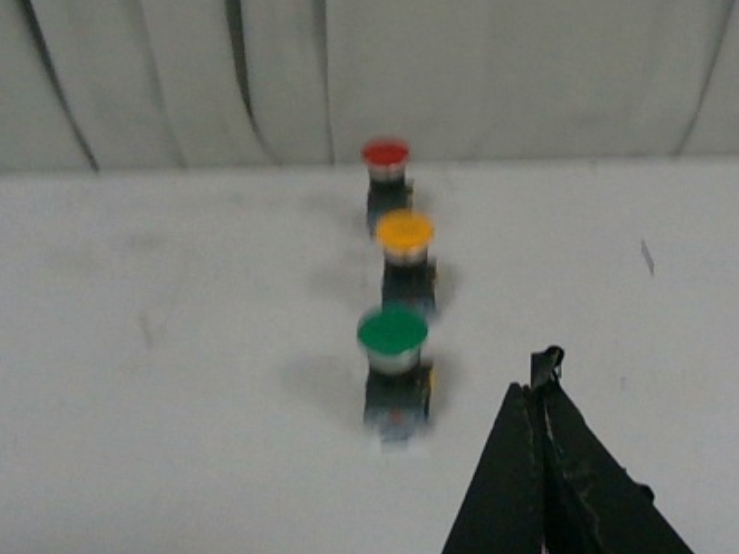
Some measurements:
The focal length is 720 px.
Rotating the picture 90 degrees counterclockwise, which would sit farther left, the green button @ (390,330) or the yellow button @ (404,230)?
The yellow button
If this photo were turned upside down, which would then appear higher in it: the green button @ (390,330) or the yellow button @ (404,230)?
The green button
